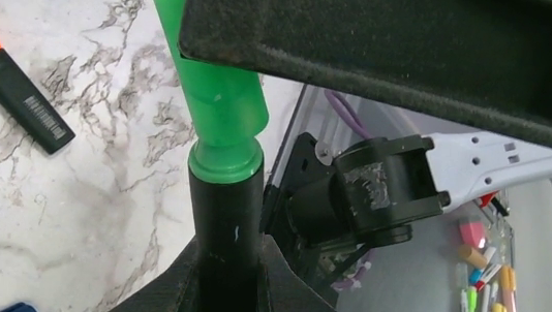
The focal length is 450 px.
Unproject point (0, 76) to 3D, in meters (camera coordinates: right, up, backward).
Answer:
(-0.179, 0.051, -0.285)

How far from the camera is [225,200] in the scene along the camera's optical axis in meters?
0.088

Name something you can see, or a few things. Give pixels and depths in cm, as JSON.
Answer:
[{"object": "green cap", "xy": [218, 104], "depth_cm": 7.9}, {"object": "green highlighter", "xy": [226, 234], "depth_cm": 9.3}]

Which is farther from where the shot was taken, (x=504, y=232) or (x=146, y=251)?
(x=504, y=232)

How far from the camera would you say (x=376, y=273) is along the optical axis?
531 millimetres

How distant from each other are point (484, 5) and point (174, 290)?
81 millimetres

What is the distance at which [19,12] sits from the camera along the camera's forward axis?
32.5cm

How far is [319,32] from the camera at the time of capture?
7.7 cm

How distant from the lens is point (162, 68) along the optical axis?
1.330ft

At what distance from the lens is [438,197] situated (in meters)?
0.356

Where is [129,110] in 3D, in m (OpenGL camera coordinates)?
(-0.120, 0.037, -0.365)

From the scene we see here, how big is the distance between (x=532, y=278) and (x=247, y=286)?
2.732m

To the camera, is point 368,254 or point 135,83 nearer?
point 135,83

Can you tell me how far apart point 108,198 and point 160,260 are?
0.062 metres

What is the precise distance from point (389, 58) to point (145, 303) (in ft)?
0.214

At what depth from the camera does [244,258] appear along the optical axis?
0.099 meters

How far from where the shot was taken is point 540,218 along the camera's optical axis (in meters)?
2.580

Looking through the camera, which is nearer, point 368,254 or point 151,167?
point 151,167
